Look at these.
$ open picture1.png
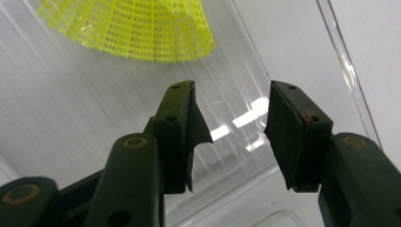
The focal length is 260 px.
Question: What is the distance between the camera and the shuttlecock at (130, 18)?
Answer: 12.9 centimeters

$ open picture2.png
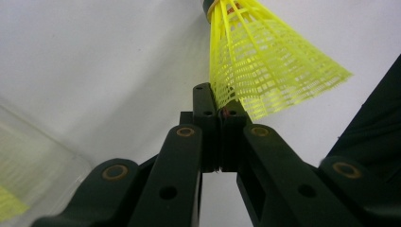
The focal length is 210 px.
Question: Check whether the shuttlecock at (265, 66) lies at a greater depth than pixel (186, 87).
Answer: nope

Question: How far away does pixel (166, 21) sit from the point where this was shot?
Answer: 12.6 centimeters

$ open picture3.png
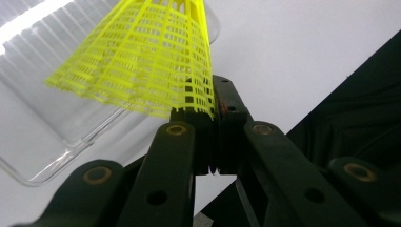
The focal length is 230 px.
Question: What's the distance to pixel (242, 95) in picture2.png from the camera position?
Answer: 9.3 centimeters

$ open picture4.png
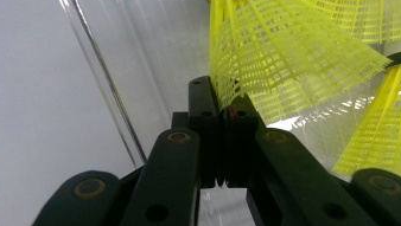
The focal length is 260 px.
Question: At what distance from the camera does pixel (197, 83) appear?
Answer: 11.7 centimeters

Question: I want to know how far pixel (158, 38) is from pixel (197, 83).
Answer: 3.7 centimeters

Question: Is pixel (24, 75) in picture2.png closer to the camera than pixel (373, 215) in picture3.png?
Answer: nope

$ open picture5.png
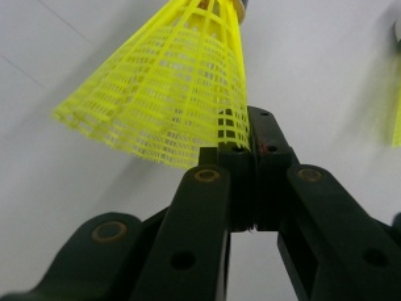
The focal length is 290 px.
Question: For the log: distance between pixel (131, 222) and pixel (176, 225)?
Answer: 1.1 centimeters

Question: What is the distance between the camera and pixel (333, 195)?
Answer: 6.8 centimeters

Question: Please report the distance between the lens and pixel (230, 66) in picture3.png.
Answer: 23.5 centimeters

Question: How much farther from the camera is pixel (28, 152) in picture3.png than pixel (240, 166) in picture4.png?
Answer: 11.2 centimeters

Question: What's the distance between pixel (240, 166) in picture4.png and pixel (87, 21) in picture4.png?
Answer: 10.4 centimeters

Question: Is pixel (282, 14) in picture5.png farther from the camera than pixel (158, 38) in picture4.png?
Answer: yep

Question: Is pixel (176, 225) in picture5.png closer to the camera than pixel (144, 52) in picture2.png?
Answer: yep

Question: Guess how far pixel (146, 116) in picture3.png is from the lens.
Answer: 21.9 centimeters

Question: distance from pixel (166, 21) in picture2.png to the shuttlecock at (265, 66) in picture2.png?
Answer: 7.2 centimeters

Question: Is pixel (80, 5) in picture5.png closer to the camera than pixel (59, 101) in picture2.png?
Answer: nope

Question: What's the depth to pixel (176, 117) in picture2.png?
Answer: 13.4 centimeters

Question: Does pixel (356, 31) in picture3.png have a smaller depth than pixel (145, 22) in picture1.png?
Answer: nope

